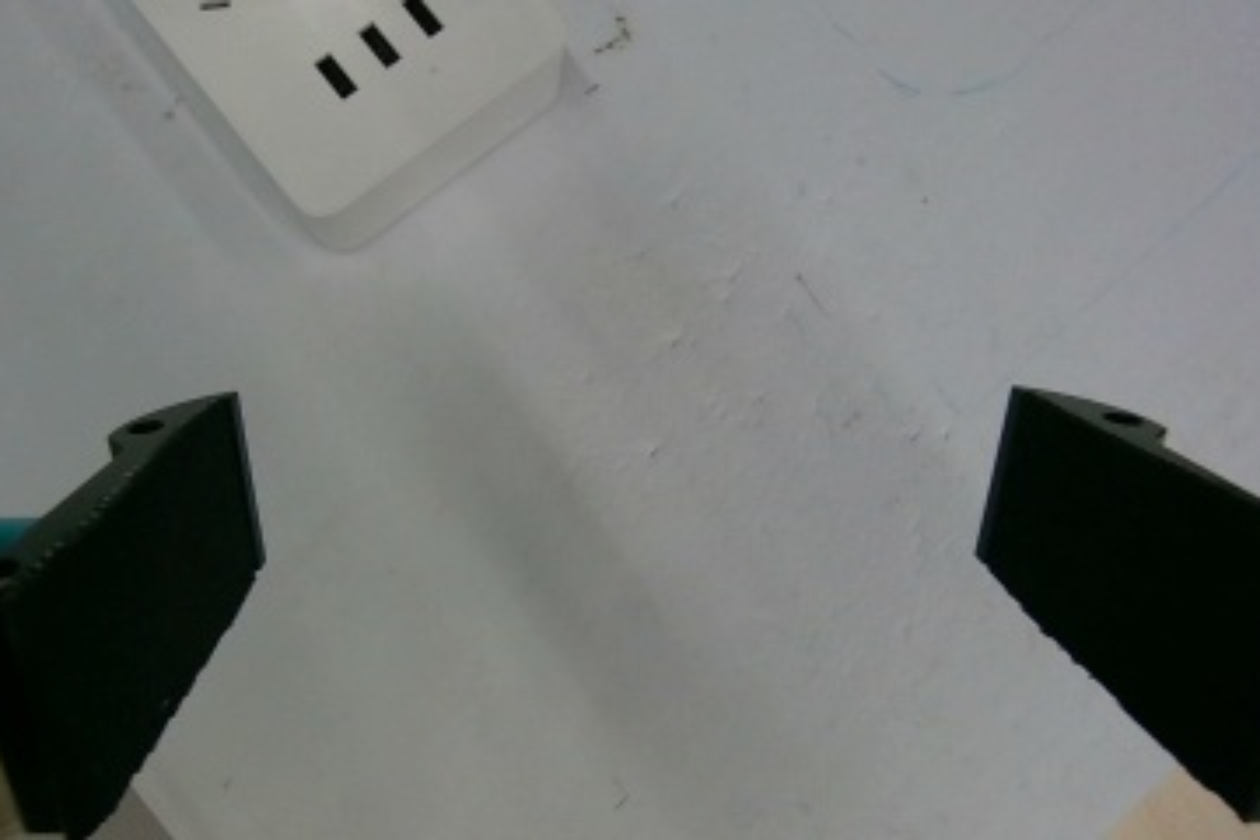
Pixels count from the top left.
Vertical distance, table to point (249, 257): 0.000m
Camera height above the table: 0.216m
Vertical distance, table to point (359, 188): 0.028m
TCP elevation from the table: 0.104m
